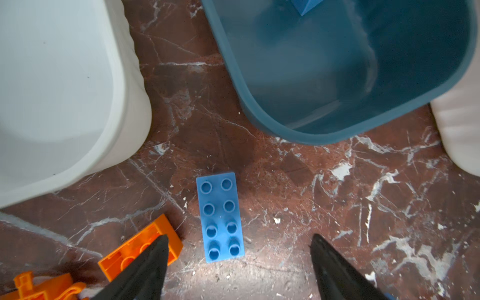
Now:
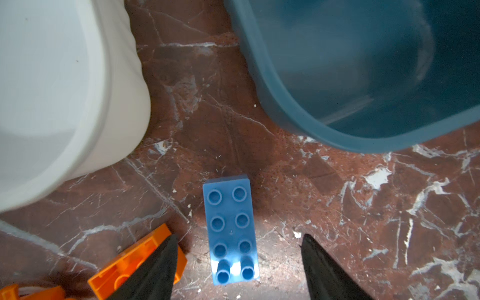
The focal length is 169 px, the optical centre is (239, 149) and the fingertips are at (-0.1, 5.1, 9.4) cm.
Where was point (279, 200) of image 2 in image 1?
[261, 191]
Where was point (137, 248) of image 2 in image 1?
[139, 233]
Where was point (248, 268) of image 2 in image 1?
[235, 246]
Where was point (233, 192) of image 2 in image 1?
[221, 183]
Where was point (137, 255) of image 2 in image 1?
[139, 242]
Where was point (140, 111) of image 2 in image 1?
[144, 118]
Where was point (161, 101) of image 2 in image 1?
[160, 110]
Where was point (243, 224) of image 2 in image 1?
[230, 209]
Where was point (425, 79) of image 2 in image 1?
[373, 90]
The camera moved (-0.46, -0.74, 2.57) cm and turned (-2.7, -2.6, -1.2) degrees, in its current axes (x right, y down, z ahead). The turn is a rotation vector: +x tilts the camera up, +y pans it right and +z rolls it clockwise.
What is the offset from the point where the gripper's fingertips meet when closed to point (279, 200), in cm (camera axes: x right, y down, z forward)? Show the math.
In image 1: (261, 191)
Lens distortion: small
Corrected for the turn = (261, 191) rotated by (2.7, 2.6, 1.2) degrees = (268, 183)
Parallax in y = 183 − 200 = -17 px
Pixels from centre = 183 − 149 = 34 px
Depth = (focal length × move down − pixels from centre × move ahead) ÷ parallax = (169 × (-0.74) − 34 × 2.57) ÷ (-17) = (-125.06 − 87.38) ÷ (-17) = -212.44 ÷ (-17) = 12.5 cm
Right of the camera ≈ 3.0 cm
Down from the camera ≈ 3.5 cm
From the fingertips = (right, down, depth) − fingertips = (3.0, 3.5, 12.5) − (-0.1, 5.1, 9.4) = (3.1, -1.6, 3.1) cm
Between the fingers? no
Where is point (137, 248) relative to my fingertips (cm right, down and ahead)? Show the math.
In image 1: (139, 233)
Lens distortion: small
Corrected for the turn = (139, 233) rotated by (2.7, 2.6, 1.2) degrees = (150, 219)
Parallax in y = 219 − 248 = -29 px
Pixels from centre = 219 − 149 = 70 px
Depth = (focal length × move down − pixels from centre × move ahead) ÷ parallax = (169 × (-0.74) − 70 × 2.57) ÷ (-29) = (-125.06 − 179.9) ÷ (-29) = -304.96 ÷ (-29) = 10.5 cm
Right of the camera ≈ -6.4 cm
Down from the camera ≈ 5.8 cm
From the fingertips = (right, down, depth) − fingertips = (-6.4, 5.8, 10.5) − (-0.1, 5.1, 9.4) = (-6.3, 0.7, 1.1) cm
Between the fingers? no
